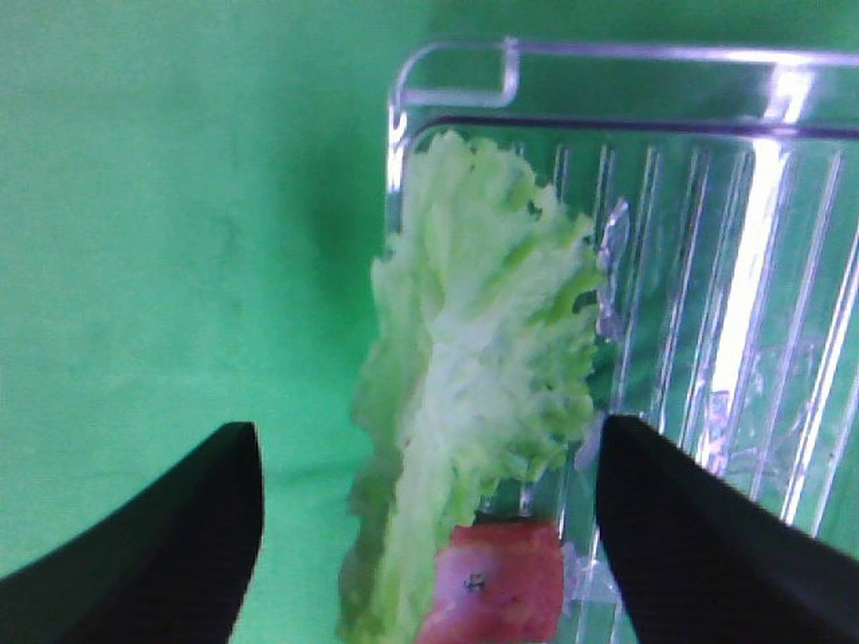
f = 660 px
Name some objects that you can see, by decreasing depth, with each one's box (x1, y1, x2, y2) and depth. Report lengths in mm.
red food piece: [417, 522, 564, 644], 200 mm
clear plastic container: [388, 39, 859, 644], 164 mm

